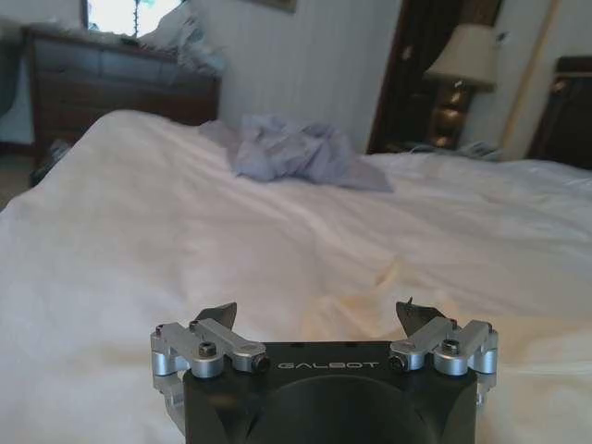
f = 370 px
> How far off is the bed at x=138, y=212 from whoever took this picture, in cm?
44.6 cm.
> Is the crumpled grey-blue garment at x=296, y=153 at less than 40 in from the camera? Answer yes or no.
Yes.
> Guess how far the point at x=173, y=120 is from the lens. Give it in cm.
254.9 cm.
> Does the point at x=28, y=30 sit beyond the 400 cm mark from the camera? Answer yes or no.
No.
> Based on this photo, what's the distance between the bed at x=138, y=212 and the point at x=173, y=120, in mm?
2327 mm.
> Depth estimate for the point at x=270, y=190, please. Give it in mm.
661 mm.
